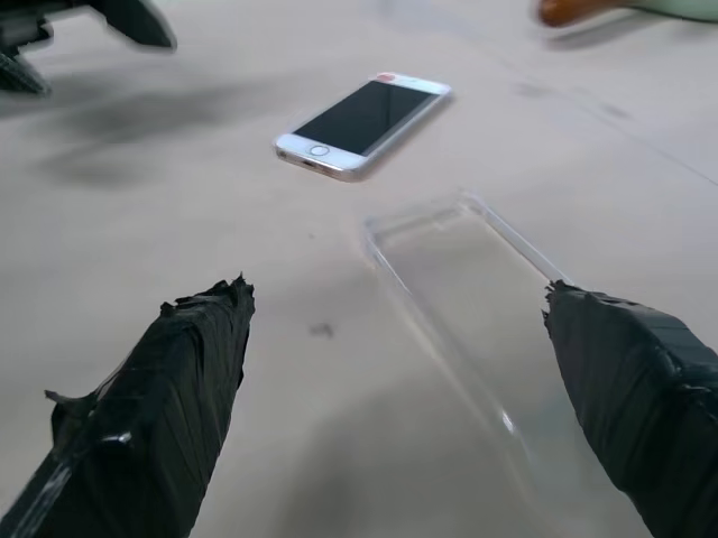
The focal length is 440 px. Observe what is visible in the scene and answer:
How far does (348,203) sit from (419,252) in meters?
0.046

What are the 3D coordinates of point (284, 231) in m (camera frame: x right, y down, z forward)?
(-0.030, -0.016, 0.196)

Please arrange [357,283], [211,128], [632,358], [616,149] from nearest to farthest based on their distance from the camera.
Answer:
[632,358], [357,283], [616,149], [211,128]

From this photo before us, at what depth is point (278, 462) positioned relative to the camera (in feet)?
0.388

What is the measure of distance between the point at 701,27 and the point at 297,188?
1.105 feet

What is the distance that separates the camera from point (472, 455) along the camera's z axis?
0.402ft

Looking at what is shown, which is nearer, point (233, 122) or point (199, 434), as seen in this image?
point (199, 434)

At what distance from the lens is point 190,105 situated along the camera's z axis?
285 mm

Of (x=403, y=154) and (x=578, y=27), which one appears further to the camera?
(x=578, y=27)

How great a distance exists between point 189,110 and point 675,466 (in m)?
0.295

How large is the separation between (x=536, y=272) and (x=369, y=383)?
80 millimetres

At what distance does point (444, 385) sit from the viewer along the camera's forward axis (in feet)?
0.459

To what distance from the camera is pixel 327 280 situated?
173 millimetres

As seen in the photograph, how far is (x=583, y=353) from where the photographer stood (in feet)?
0.271

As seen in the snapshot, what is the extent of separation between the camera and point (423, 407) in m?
0.135

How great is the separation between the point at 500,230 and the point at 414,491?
0.370 ft

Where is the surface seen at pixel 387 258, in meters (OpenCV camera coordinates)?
(0.014, -0.004, 0.181)

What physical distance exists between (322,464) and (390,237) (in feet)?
0.326

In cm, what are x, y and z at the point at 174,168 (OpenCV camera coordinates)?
(-9.6, -5.3, 23.6)

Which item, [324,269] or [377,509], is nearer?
[377,509]

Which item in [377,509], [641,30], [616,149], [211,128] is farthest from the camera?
[641,30]

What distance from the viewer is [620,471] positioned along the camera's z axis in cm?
6.9

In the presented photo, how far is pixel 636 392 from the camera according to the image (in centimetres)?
6.7
